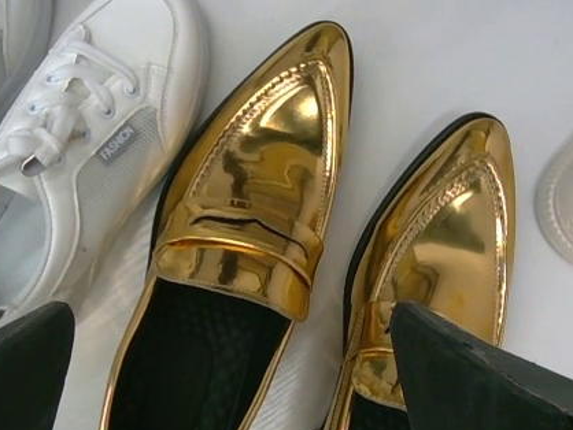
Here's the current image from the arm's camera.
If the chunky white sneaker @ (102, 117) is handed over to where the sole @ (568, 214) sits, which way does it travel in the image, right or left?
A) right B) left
A
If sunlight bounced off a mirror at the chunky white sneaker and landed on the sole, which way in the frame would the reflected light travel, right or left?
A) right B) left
A
